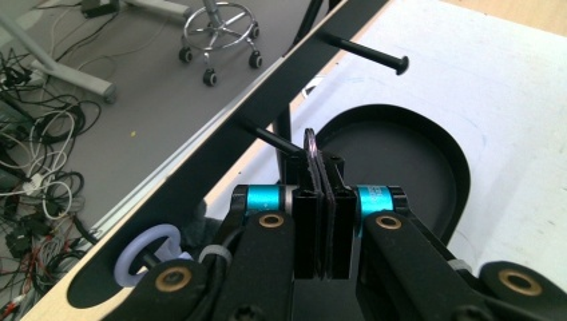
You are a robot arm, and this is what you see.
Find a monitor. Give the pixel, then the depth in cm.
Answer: I don't see a monitor.
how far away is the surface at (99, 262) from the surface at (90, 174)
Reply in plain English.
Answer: Close to 122.4 cm.
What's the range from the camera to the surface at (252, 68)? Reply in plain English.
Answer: Its depth is about 131.3 cm.
